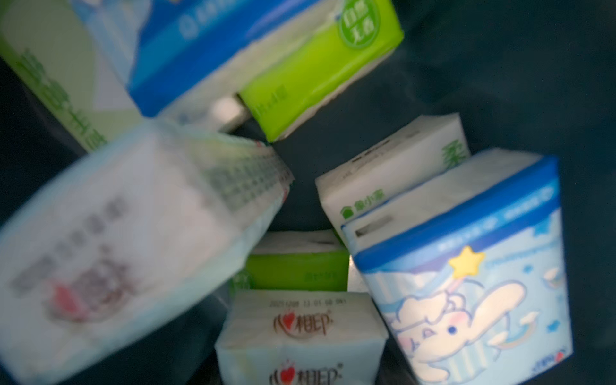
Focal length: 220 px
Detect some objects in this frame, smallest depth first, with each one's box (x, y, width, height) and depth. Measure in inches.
1. blue cartoon tissue pack: [71, 0, 271, 124]; 1.9 in
2. blue cartoon tissue pack: [343, 149, 230, 236]; 2.4 in
3. green tissue pack: [240, 0, 164, 142]; 2.4 in
4. white tissue pack: [315, 114, 155, 133]; 3.0 in
5. green tissue pack: [231, 230, 118, 61]; 3.5 in

